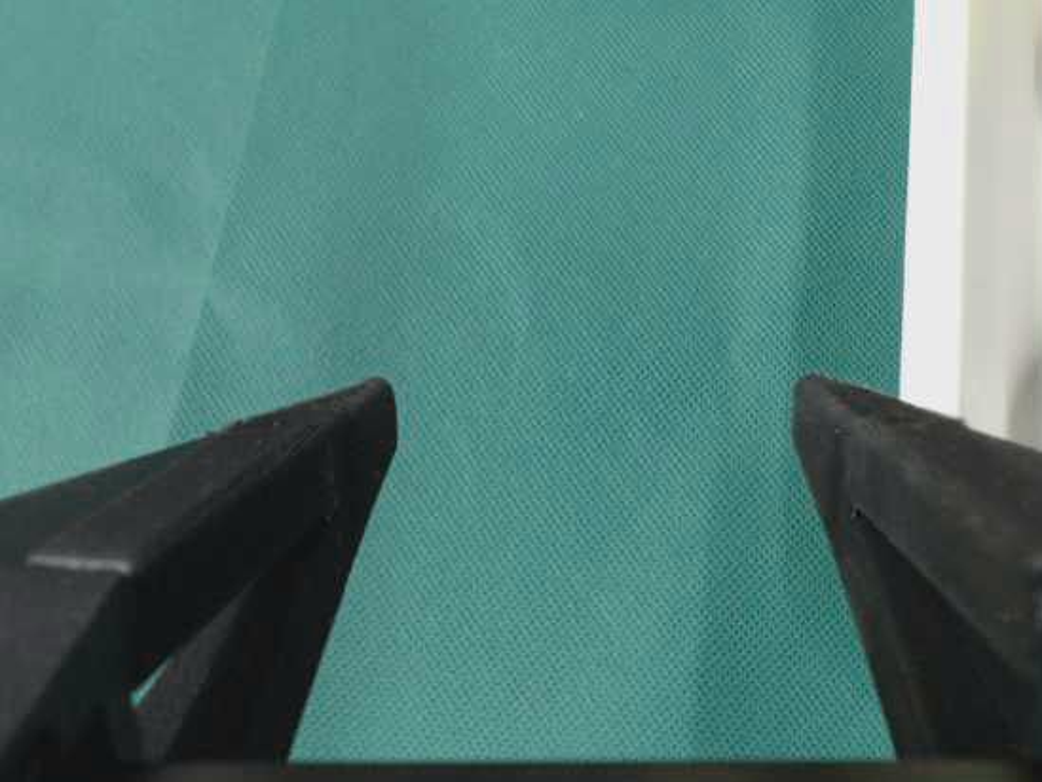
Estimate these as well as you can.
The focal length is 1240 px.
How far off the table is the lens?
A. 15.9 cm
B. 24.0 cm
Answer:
B
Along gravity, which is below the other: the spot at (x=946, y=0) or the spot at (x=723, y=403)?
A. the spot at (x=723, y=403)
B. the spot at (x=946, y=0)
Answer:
A
